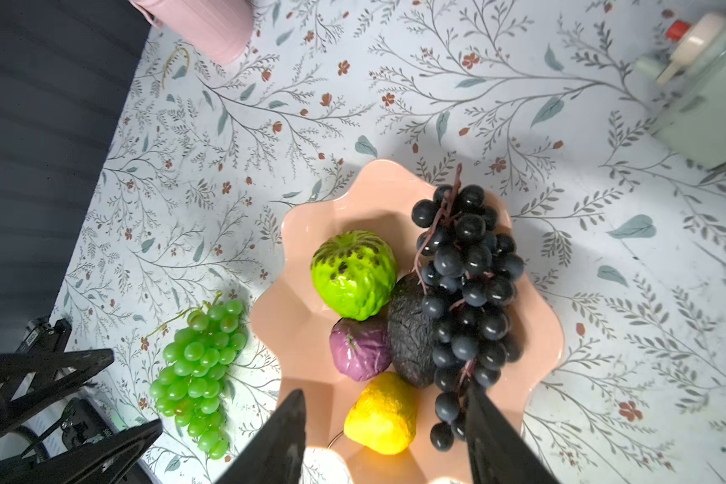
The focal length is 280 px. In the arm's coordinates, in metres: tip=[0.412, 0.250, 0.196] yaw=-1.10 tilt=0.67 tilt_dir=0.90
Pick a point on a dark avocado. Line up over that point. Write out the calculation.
Dark avocado: at (409, 323)
Where the gripper would land: (444, 342)
Offset right in the picture ≈ -0.027 m
Offset up in the picture ≈ 0.013 m
Picture right, in the arm's axes = (cos(yaw), sin(yaw)) = (cos(-1.10), sin(-1.10)) = (0.454, -0.891)
Picture up, in the arm's axes = (-sin(yaw), cos(yaw)) = (0.891, 0.454)
Move = offset right * picture right + offset up * picture up = -0.027 * (0.454, -0.891) + 0.013 * (0.891, 0.454) = (-0.001, 0.030) m
New position = tip + move = (0.412, 0.250) + (-0.001, 0.030) = (0.411, 0.280) m
Distance to move = sqrt((-0.001)^2 + 0.030^2) = 0.030 m
Lined up to begin with (within 0.02 m)? 0.030 >= 0.02, so no
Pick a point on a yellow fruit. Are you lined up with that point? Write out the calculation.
Yellow fruit: at (381, 420)
Where the gripper would land: (444, 342)
Offset right in the picture ≈ -0.046 m
Offset up in the picture ≈ -0.054 m
Picture right, in the arm's axes = (cos(yaw), sin(yaw)) = (cos(-1.10), sin(-1.10)) = (0.454, -0.891)
Picture up, in the arm's axes = (-sin(yaw), cos(yaw)) = (0.891, 0.454)
Move = offset right * picture right + offset up * picture up = -0.046 * (0.454, -0.891) + (-0.054) * (0.891, 0.454) = (-0.069, 0.016) m
New position = tip + move = (0.412, 0.250) + (-0.069, 0.016) = (0.343, 0.266) m
Distance to move = sqrt((-0.069)^2 + 0.016^2) = 0.071 m
Lined up (within 0.02 m)? 0.071 >= 0.02, so no
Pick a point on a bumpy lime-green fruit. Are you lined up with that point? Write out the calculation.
Bumpy lime-green fruit: at (353, 267)
Where the gripper would land: (444, 342)
Offset right in the picture ≈ -0.065 m
Offset up in the picture ≈ 0.052 m
Picture right, in the arm's axes = (cos(yaw), sin(yaw)) = (cos(-1.10), sin(-1.10)) = (0.454, -0.891)
Picture up, in the arm's axes = (-sin(yaw), cos(yaw)) = (0.891, 0.454)
Move = offset right * picture right + offset up * picture up = -0.065 * (0.454, -0.891) + 0.052 * (0.891, 0.454) = (0.017, 0.082) m
New position = tip + move = (0.412, 0.250) + (0.017, 0.082) = (0.429, 0.332) m
Distance to move = sqrt(0.017^2 + 0.082^2) = 0.084 m
Lined up (within 0.02 m)? 0.084 >= 0.02, so no
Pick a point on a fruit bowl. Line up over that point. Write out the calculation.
Fruit bowl: at (291, 317)
Where the gripper would land: (444, 342)
Offset right in the picture ≈ -0.147 m
Offset up in the picture ≈ 0.012 m
Picture right, in the arm's axes = (cos(yaw), sin(yaw)) = (cos(-1.10), sin(-1.10)) = (0.454, -0.891)
Picture up, in the arm's axes = (-sin(yaw), cos(yaw)) = (0.891, 0.454)
Move = offset right * picture right + offset up * picture up = -0.147 * (0.454, -0.891) + 0.012 * (0.891, 0.454) = (-0.056, 0.136) m
New position = tip + move = (0.412, 0.250) + (-0.056, 0.136) = (0.356, 0.386) m
Distance to move = sqrt((-0.056)^2 + 0.136^2) = 0.147 m
Lined up to begin with (within 0.02 m)? 0.147 >= 0.02, so no
